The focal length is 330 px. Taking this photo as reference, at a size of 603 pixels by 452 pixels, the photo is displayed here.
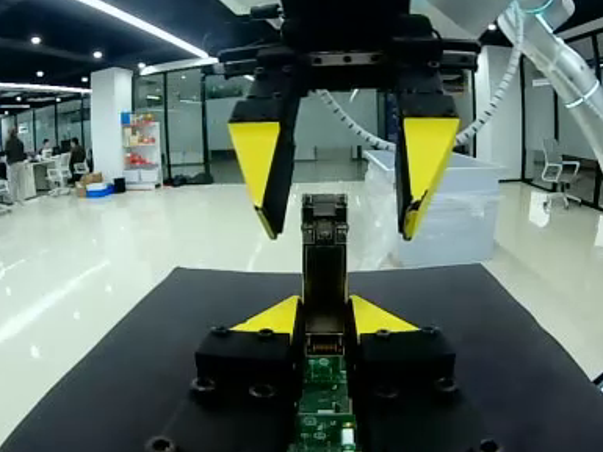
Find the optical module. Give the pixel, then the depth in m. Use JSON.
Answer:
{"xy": [324, 249], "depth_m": 0.112}

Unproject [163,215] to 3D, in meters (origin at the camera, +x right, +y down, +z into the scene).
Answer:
(-1.821, -0.097, 4.098)

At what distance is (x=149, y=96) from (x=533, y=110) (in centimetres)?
700.7

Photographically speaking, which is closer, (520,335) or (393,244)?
(520,335)

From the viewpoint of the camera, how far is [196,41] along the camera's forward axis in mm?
4586

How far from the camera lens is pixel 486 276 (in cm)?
60.5

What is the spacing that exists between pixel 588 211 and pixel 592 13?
2.700 meters

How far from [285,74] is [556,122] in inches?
218.81

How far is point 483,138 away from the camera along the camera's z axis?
15.757 ft

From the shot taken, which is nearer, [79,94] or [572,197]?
[572,197]

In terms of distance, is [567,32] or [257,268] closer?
[257,268]

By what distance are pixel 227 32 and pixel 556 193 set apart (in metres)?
5.550

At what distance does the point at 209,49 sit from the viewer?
4977 millimetres

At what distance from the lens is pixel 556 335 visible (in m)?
1.342

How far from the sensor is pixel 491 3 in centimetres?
22.1

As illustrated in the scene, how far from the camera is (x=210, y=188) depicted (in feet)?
18.204

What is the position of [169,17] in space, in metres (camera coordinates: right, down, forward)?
(-1.845, -2.665, 3.498)

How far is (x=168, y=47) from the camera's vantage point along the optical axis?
478.7 centimetres
